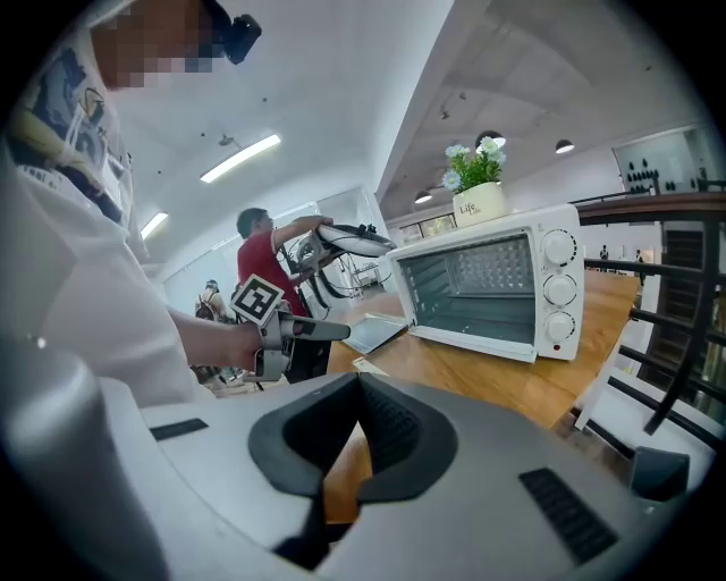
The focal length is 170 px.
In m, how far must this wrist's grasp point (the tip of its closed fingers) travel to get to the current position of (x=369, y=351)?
0.454

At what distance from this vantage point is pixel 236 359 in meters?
0.222

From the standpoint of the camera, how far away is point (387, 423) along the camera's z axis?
0.246ft

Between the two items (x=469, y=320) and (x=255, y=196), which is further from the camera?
(x=255, y=196)

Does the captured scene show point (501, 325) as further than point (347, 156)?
No

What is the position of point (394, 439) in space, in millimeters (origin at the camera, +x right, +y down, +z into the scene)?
(16, 76, 68)

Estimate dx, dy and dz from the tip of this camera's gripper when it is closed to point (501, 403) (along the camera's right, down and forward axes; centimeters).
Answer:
(23.8, 13.7, 9.5)

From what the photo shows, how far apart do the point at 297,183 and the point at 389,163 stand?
5.610 ft

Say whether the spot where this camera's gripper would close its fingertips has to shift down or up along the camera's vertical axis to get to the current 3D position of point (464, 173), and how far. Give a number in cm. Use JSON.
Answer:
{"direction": "up", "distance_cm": 29.8}

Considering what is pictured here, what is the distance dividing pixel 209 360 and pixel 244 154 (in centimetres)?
267.7

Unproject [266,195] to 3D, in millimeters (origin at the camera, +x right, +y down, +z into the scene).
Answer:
(-1778, -1720, 2702)

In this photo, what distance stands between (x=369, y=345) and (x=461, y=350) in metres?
0.297

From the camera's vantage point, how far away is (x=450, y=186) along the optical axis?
1.001ft

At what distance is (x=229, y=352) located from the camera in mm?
219

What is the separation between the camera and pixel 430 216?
5189 millimetres

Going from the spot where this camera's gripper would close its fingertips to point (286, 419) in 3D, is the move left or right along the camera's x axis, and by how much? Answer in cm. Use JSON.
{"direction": "left", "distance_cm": 2.3}

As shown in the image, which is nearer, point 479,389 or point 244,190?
point 479,389

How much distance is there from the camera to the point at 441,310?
512 millimetres

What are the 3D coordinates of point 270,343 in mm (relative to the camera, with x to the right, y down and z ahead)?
(-132, 80, 224)

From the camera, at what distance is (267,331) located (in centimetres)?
22.7

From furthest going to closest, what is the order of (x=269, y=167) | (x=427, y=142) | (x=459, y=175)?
1. (x=427, y=142)
2. (x=269, y=167)
3. (x=459, y=175)

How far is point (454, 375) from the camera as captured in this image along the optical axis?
0.312m

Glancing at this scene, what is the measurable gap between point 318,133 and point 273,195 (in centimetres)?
135.0

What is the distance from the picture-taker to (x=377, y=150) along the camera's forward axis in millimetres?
2094

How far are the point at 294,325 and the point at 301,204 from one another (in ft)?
10.523

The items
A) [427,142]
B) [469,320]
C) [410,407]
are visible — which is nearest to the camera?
[410,407]

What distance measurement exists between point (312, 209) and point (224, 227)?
73.10 inches
